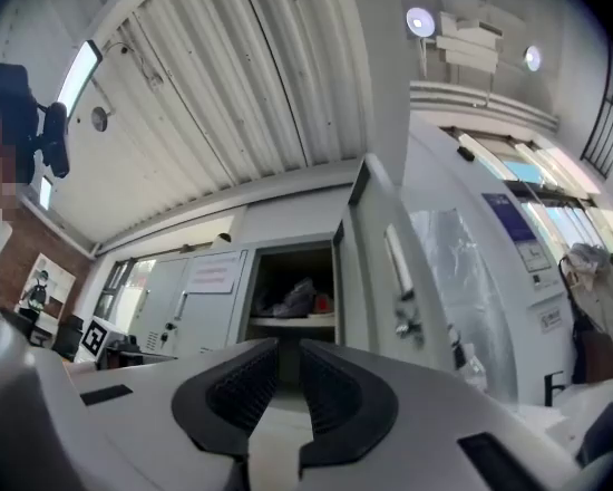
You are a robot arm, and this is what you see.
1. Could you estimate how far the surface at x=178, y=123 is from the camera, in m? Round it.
Approx. 1.00 m
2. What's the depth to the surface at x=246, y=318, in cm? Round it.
Approx. 41 cm
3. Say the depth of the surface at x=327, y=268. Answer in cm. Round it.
Approx. 59 cm
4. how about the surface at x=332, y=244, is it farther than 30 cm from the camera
Yes
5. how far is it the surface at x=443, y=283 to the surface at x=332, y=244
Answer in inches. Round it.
Approx. 13 in
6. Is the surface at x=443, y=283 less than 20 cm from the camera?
No
